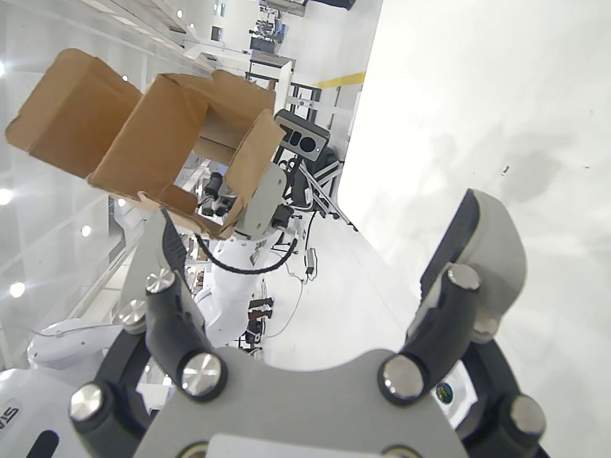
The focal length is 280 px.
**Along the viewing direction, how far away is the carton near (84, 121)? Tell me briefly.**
From where the picture was taken, the carton near (84, 121) is about 175 mm away.

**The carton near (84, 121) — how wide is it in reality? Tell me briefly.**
The span of the carton near (84, 121) from edge to edge is 81 mm.

